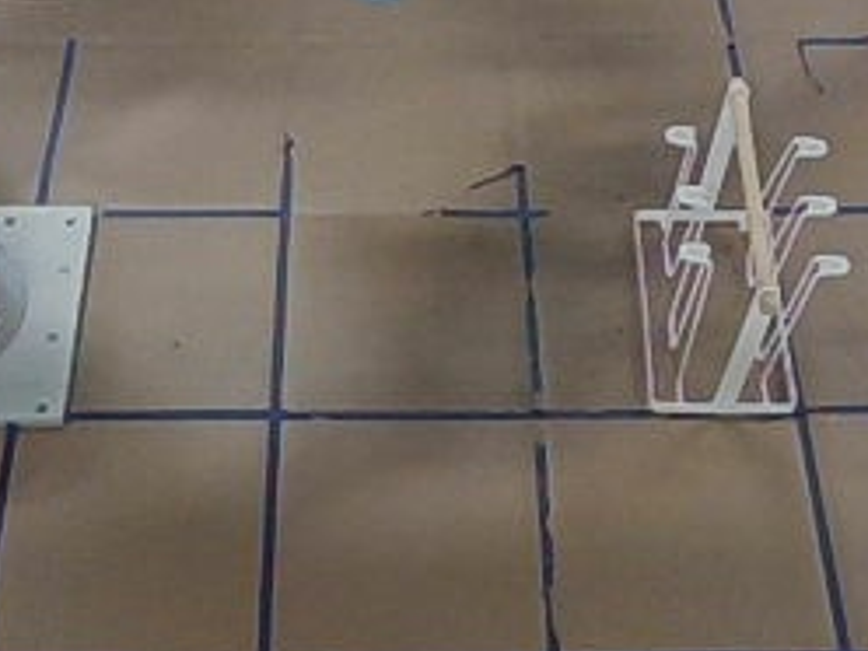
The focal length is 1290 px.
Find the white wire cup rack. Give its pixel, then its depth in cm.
(722, 299), 123.2 cm
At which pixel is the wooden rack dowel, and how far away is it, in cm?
(764, 274), 102.1 cm
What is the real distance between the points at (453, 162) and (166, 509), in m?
0.482
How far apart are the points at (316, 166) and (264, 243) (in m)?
0.113
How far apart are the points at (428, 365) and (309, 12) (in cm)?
49.0
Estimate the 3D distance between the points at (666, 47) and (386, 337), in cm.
48.9
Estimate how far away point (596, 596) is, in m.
1.088
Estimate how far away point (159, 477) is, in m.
1.149
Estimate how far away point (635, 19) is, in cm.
143.9
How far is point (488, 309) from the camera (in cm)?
123.7
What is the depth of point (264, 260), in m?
1.268
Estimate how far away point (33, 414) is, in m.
1.177
